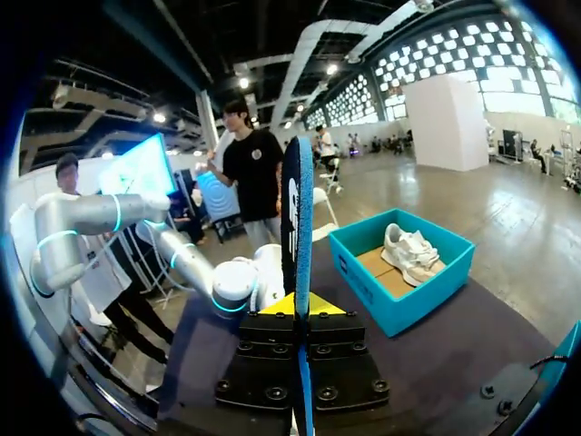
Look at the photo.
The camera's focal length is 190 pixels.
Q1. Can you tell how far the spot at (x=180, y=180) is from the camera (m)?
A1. ~4.00 m

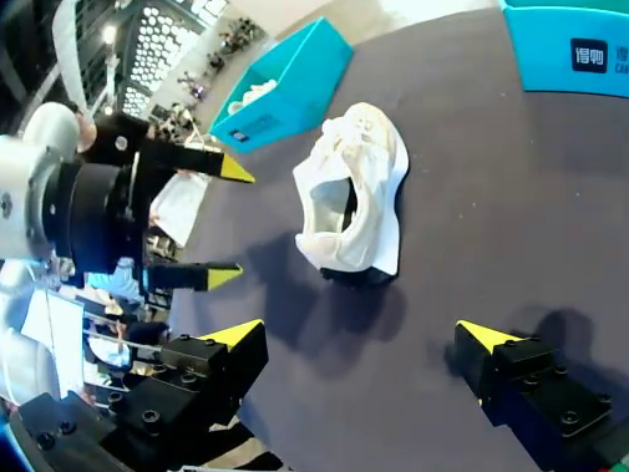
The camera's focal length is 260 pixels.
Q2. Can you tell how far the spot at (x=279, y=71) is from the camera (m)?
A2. ~0.75 m

